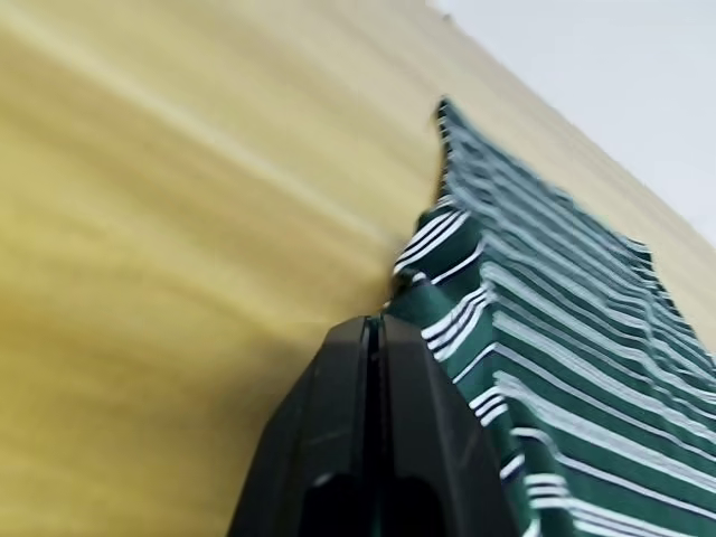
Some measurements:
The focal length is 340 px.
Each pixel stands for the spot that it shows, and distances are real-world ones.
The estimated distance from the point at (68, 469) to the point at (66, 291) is 1.6 inches.
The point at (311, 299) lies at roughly 4.7 inches from the camera.
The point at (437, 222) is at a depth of 7.1 inches.
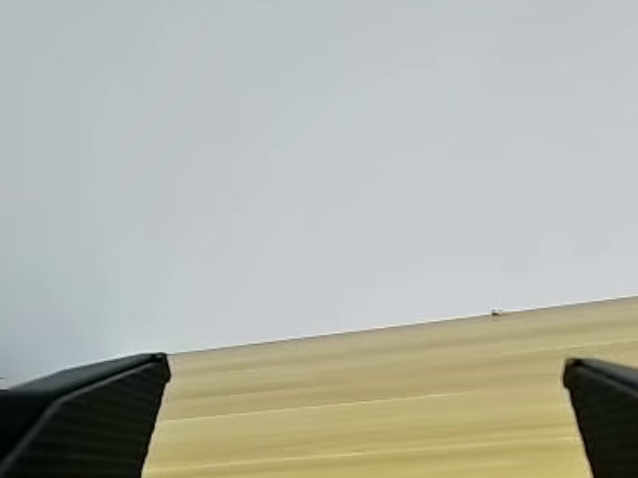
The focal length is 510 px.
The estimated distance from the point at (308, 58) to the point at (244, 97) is 4.1 inches.
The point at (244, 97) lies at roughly 29.8 inches from the camera.
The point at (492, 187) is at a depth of 27.7 inches.
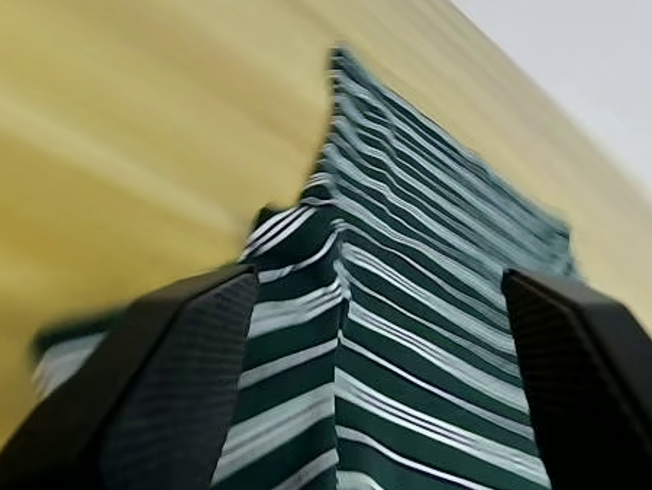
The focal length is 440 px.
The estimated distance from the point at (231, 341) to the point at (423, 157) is 11.0 inches.
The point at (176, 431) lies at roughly 2.7 inches from the camera.
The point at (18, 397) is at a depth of 4.7 inches.
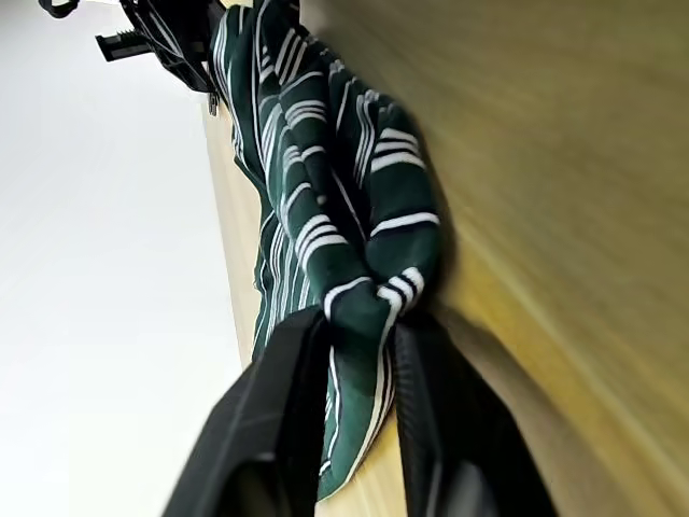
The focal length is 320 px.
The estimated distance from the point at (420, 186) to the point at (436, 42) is 1.6 inches.
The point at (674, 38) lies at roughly 1.8 inches from the camera.
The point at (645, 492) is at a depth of 2.2 inches.
